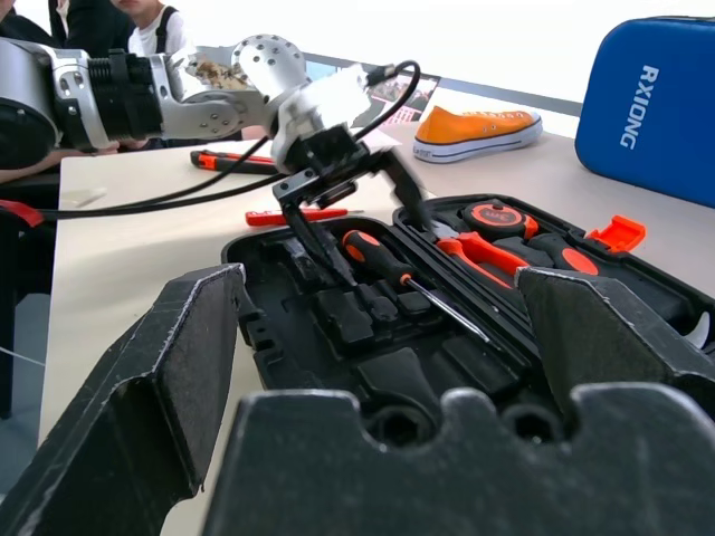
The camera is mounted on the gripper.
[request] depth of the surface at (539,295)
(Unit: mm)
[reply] 95 mm
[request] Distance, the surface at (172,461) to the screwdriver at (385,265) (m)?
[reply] 0.262 m
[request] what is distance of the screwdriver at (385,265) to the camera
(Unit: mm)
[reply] 321 mm
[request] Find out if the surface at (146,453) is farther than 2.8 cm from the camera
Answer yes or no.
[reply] yes
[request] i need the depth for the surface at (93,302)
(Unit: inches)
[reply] 12.7 in
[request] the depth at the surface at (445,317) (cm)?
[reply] 27.8 cm
